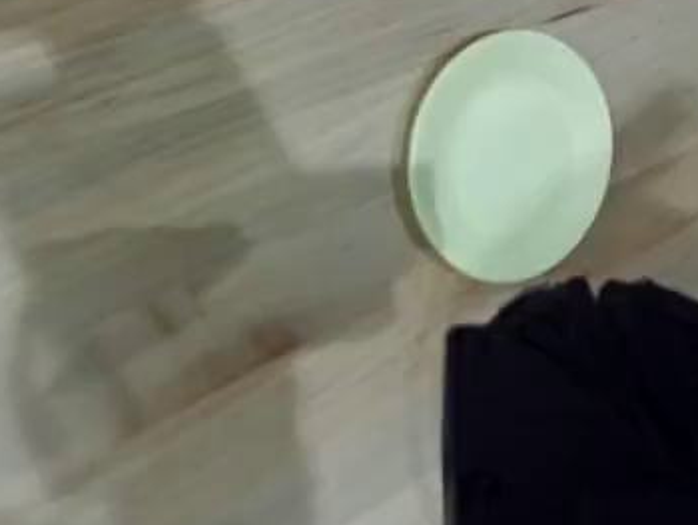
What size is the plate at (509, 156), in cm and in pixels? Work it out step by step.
True size ≈ 11.8 cm
Edge pixels: (481, 282), (532, 29)
Size in the image = sqrt((532 - 481)^2 + (282 - 29)^2) = 258 px
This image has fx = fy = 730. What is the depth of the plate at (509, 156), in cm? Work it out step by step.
Distance = focal length * true size / size in the image = 730 * 11.8 / 258 = 33.4 cm
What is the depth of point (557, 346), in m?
0.17
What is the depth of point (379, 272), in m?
0.32
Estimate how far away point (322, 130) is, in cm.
29.3
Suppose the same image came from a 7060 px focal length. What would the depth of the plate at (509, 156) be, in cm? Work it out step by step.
Distance = focal length * true size / size in the image = 7060 * 11.8 / 258 = 322.9 cm
